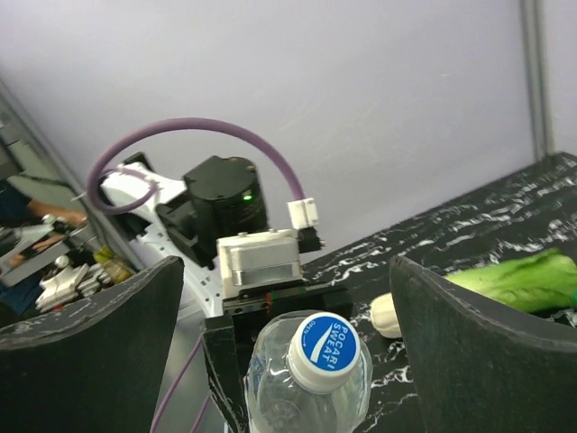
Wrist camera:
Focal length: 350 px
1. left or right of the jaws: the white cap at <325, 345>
right
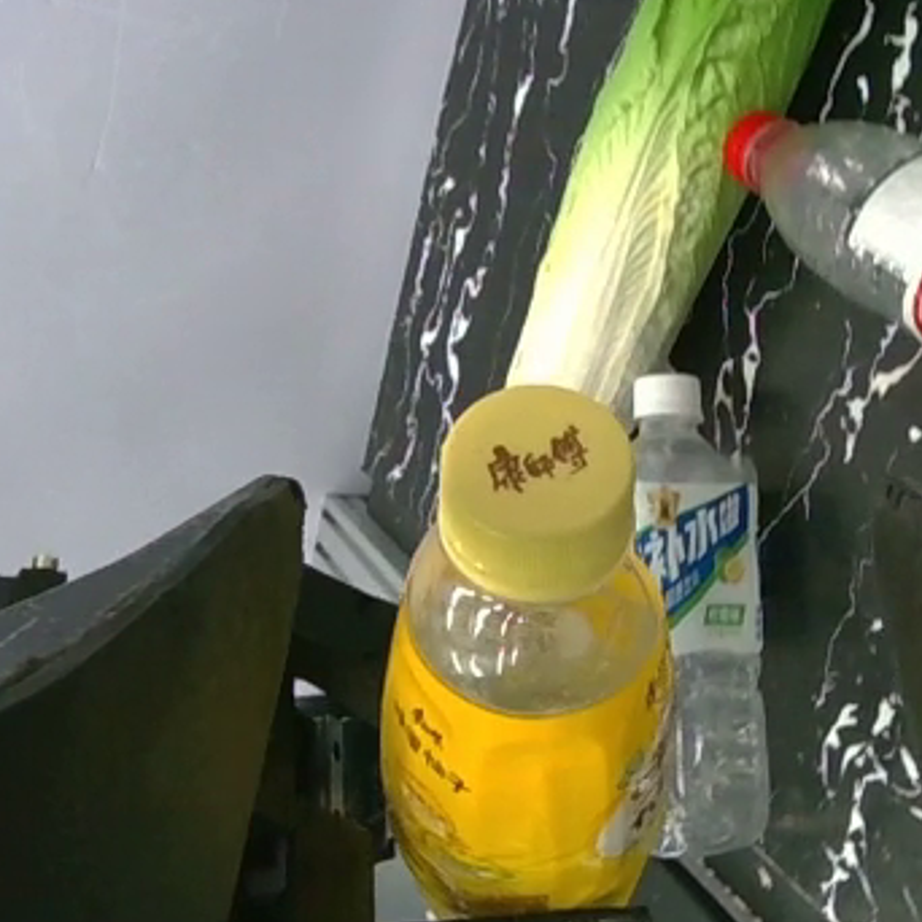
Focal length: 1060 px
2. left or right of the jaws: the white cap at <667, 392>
right
